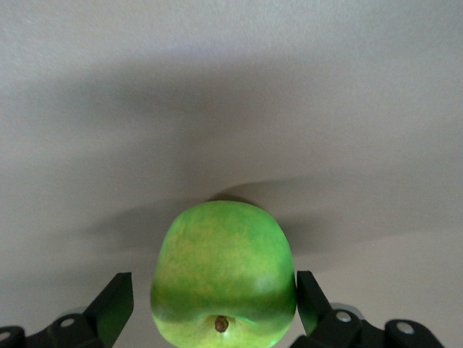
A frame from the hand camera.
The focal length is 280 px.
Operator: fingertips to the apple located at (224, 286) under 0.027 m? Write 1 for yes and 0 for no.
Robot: 0
